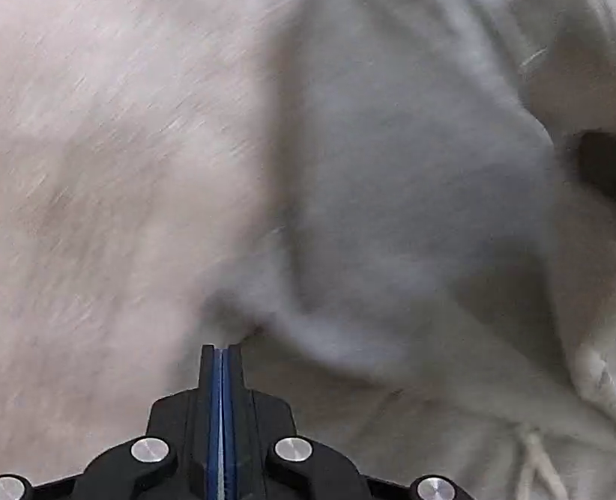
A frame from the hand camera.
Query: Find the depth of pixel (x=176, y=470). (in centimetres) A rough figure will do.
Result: 7 cm
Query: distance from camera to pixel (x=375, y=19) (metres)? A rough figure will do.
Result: 0.24 m
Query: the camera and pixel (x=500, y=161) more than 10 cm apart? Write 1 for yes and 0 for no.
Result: 1
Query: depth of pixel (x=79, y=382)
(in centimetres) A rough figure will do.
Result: 20 cm
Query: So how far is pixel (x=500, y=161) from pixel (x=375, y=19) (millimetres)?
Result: 109 mm
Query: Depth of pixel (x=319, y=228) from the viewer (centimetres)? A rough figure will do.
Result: 22 cm
